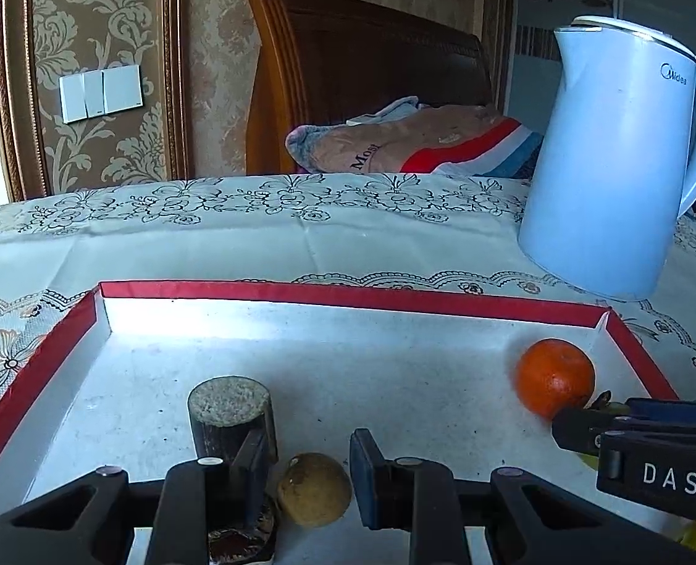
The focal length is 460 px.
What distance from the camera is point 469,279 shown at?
35.2cm

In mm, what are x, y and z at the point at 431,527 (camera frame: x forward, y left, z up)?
(71, -15, -41)

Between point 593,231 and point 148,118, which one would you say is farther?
point 148,118

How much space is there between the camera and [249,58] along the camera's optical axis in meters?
1.097

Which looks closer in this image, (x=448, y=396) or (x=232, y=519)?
(x=232, y=519)

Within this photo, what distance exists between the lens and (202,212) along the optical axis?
16.97 inches

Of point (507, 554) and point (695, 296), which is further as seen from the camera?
point (695, 296)

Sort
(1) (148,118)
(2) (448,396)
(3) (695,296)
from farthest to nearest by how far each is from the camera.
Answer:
1. (1) (148,118)
2. (3) (695,296)
3. (2) (448,396)

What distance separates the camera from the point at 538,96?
3.220 metres

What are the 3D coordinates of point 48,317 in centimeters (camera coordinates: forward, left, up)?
(26.7, 20.2, -1.9)

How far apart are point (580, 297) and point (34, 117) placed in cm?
84.0

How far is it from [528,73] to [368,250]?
3.540m

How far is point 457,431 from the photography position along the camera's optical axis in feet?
0.691

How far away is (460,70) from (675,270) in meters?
1.994

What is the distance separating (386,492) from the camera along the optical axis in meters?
0.097

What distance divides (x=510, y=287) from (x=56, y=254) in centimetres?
37.5

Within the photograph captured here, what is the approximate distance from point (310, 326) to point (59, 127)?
0.728 metres

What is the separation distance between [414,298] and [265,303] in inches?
3.24

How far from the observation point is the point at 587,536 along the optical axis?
6.2 cm

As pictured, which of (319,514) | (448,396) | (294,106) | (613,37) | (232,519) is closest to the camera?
(232,519)

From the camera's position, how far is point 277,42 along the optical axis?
1017 millimetres

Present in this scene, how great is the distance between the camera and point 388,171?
3.229ft

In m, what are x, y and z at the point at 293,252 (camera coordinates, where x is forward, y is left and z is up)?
(0.368, 0.044, 0.024)
